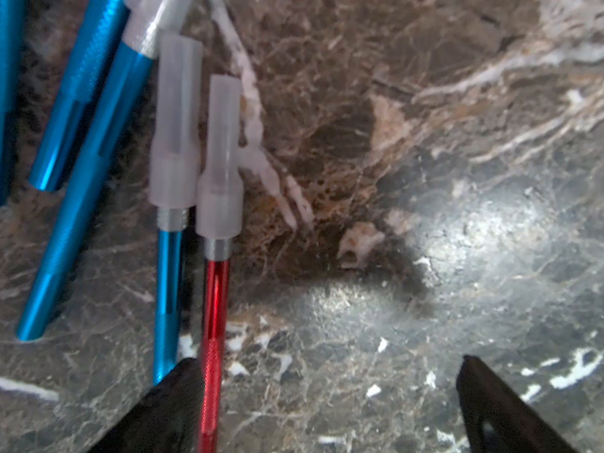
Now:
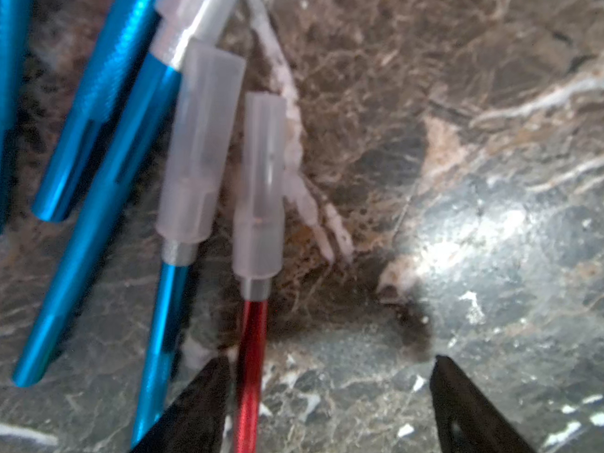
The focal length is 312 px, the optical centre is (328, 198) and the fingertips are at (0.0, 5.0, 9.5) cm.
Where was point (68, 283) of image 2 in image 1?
[61, 250]
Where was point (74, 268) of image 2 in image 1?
[65, 236]
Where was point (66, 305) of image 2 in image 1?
[59, 270]
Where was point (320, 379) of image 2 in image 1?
[291, 340]
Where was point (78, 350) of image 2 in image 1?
[73, 311]
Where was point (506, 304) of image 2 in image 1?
[459, 269]
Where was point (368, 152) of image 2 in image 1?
[322, 127]
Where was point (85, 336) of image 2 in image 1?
[79, 299]
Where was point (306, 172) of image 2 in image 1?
[267, 147]
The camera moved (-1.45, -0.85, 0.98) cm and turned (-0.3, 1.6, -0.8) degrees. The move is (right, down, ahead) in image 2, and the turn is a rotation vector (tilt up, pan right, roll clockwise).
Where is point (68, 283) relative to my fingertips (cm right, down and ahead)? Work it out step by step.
In image 1: (61, 250)
Lens distortion: small
Corrected for the turn = (61, 250) rotated by (0.3, -1.6, 0.8) degrees = (45, 246)
Disparity in y = 246 - 283 = -37 px
Pixels from centre = 246 - 198 = 48 px
Depth = (focal length * move down - pixels from centre * move ahead) / disparity = (312 * (-0.85) - 48 * 0.98) / (-37) = (-265.2 - 47.04) / (-37) = -312.24 / (-37) = 8.4 cm
Right of the camera = (x - centre x) * depth / focal length = (68 - 328) * 8.4 / 312 = -7.0 cm
Down from the camera = (y - centre y) * depth / focal length = (283 - 198) * 8.4 / 312 = 2.3 cm
From the fingertips = (right, down, depth) - fingertips = (-7.0, 2.3, 8.4) - (0.0, 5.0, 9.5) = (-7.0, -2.7, -1.1) cm
Between the fingers? no
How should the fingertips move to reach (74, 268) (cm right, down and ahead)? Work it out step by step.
In image 1: (65, 236)
Lens distortion: small
Corrected for the turn = (65, 236) rotated by (0.3, -1.6, 0.8) degrees = (49, 231)
Disparity in y = 231 - 268 = -37 px
Pixels from centre = 231 - 198 = 33 px
Depth = (focal length * move down - pixels from centre * move ahead) / disparity = (312 * (-0.85) - 33 * 0.98) / (-37) = (-265.2 - 32.34) / (-37) = -297.54 / (-37) = 8.0 cm
Right of the camera = (x - centre x) * depth / focal length = (74 - 328) * 8.0 / 312 = -6.5 cm
Down from the camera = (y - centre y) * depth / focal length = (268 - 198) * 8.0 / 312 = 1.8 cm
From the fingertips = (right, down, depth) - fingertips = (-6.5, 1.8, 8.0) - (0.0, 5.0, 9.5) = (-6.5, -3.2, -1.5) cm
Between the fingers? no
